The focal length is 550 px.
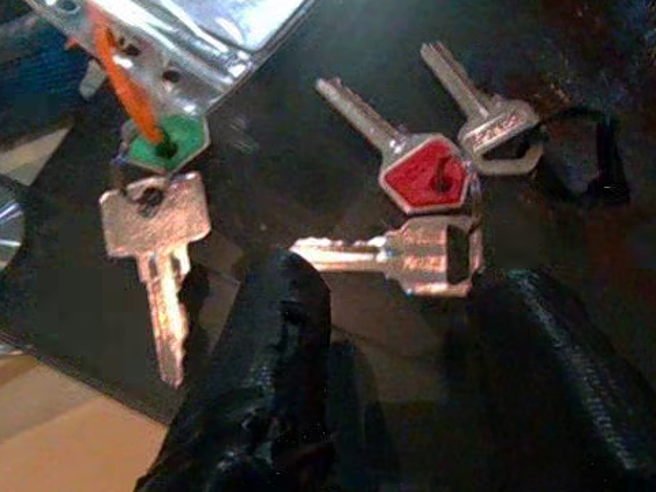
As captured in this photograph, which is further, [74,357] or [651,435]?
[74,357]

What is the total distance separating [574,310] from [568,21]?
0.099m

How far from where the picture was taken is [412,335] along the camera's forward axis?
0.399 ft

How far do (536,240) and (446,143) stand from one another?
31mm

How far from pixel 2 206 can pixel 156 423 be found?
0.069m

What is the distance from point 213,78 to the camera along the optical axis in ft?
0.468

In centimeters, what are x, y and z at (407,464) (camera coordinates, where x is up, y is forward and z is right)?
(-4.3, 10.8, 1.6)

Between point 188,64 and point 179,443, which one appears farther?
point 188,64

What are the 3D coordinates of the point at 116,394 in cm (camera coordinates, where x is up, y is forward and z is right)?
(-3.4, 12.8, -4.8)

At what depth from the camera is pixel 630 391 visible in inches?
2.55

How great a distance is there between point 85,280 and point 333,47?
0.288 feet

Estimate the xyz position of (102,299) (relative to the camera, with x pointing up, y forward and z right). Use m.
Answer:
(-0.013, 0.135, -0.054)

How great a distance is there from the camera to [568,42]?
0.460ft

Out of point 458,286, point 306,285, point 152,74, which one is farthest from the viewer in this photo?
point 152,74

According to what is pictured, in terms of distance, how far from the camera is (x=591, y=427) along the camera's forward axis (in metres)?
0.061

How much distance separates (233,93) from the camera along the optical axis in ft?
0.483

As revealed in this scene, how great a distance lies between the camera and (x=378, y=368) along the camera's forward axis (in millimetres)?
120

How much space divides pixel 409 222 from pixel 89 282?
79 mm

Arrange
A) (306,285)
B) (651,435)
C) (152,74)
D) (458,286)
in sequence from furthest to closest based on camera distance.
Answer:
(152,74) > (458,286) > (306,285) > (651,435)

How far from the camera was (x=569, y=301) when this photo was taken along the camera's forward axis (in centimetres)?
8.1

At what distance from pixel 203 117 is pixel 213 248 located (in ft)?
0.111

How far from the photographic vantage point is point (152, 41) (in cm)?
14.5

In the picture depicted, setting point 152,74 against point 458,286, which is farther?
point 152,74
